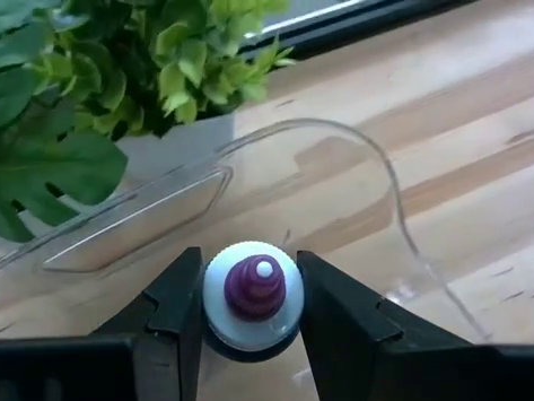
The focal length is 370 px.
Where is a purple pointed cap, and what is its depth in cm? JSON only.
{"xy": [253, 296], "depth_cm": 8.2}
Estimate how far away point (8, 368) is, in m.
0.035
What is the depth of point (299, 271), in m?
0.102
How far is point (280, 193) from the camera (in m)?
0.240
